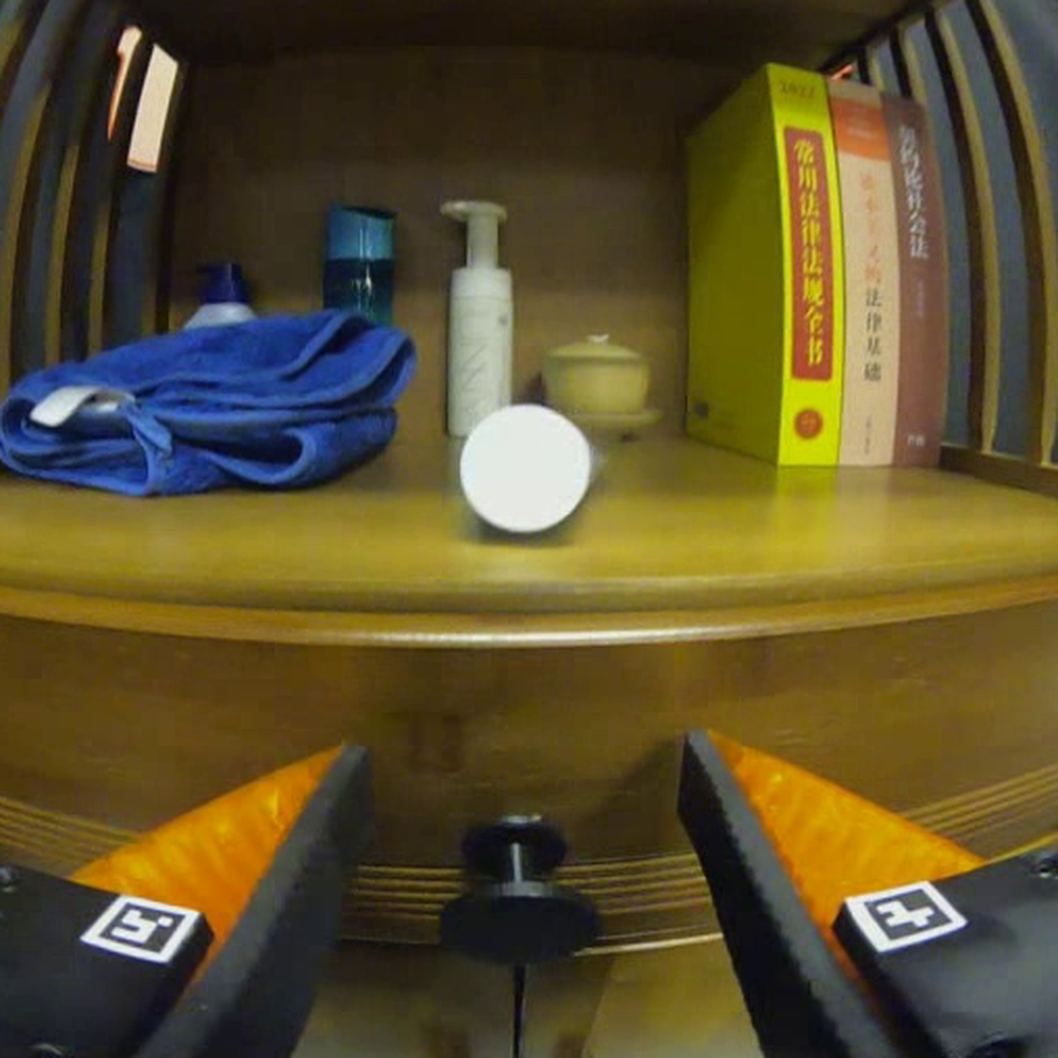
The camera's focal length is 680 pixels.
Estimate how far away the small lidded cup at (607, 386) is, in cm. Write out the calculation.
Actual size ≈ 7.2 cm
Opposite edges: (547, 400), (651, 377)
Size in pixels = √((651 - 547)² + (400 - 377)²) = 107 px
Distance from the camera = focal length · actual size / size in pixels = 680 · 7.2 / 107 = 45.8 cm
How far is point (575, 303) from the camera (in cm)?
50.6
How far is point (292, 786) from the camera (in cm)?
12.5
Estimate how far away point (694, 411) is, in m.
0.499
